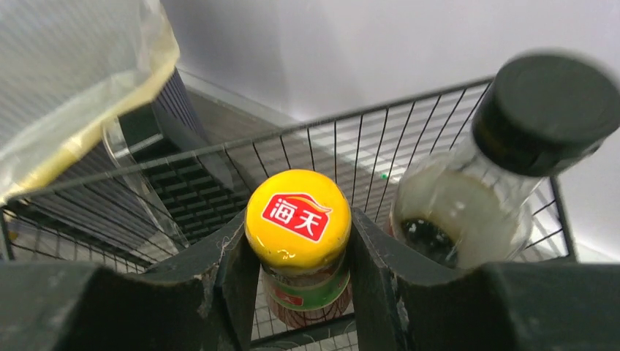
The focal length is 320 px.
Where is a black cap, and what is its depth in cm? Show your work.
Location: (547, 113)
Edges: (500, 69), (585, 155)
Size in pixels = sqrt((585 - 500)^2 + (155 - 69)^2) = 121 px
Real size ≈ 3.1 cm
Distance = focal length * real size / size in pixels = 320 * 3.1 / 121 = 8.2 cm
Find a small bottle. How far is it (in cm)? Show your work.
Location: (297, 212)
Edges: (260, 259), (349, 232)
Size in pixels = sqrt((349 - 260)^2 + (259 - 232)^2) = 93 px
Real size ≈ 3.0 cm
Distance = focal length * real size / size in pixels = 320 * 3.0 / 93 = 10.3 cm
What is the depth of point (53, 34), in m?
0.162
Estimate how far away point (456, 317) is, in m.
0.047
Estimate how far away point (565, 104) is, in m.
0.080
